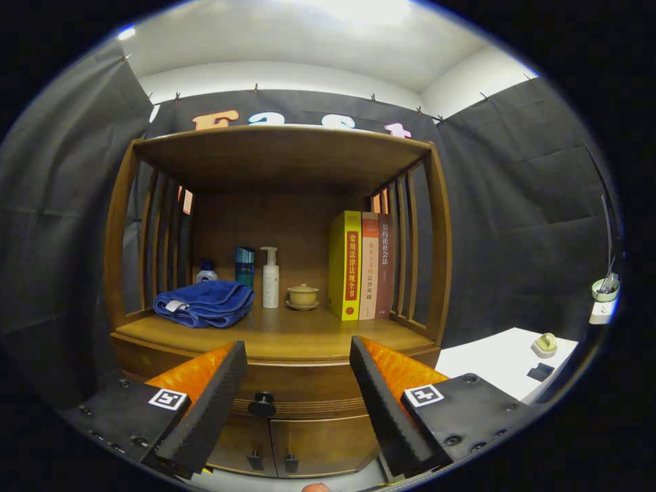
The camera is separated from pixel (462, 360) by 0.499 m.
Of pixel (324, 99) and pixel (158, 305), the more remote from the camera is pixel (324, 99).
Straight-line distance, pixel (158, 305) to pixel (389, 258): 0.525 m.
